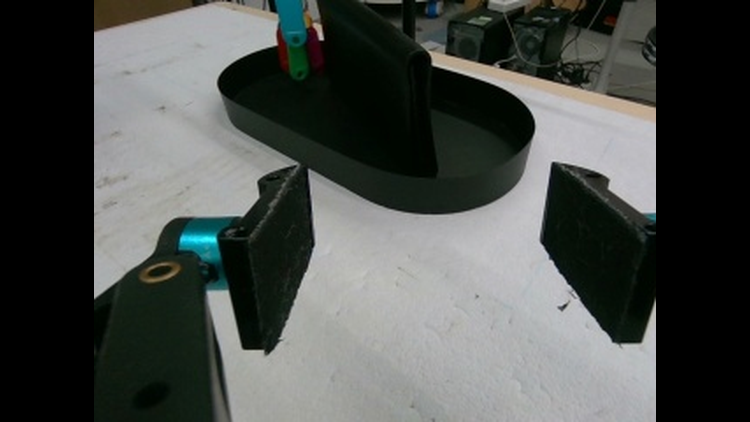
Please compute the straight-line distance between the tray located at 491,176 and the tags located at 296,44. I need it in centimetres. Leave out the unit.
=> 23.1
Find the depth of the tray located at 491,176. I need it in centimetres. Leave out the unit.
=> 23.6
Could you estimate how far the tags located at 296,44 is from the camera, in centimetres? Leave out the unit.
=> 35.7
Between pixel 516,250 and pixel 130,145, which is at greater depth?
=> pixel 130,145
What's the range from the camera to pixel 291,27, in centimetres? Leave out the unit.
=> 34.5
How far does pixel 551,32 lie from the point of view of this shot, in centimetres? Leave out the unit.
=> 155.2
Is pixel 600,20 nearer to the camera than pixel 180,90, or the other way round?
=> pixel 180,90
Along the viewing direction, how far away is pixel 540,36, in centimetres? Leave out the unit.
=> 151.5
